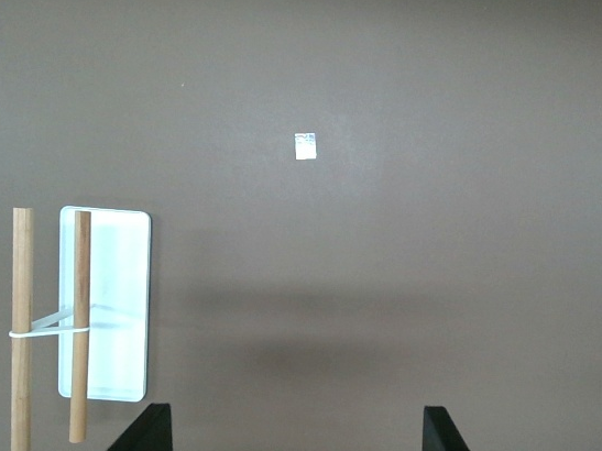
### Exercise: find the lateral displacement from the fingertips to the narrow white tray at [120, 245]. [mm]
242 left

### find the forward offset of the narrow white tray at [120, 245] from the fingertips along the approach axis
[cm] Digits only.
36.1

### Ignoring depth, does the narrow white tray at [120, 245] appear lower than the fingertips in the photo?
no

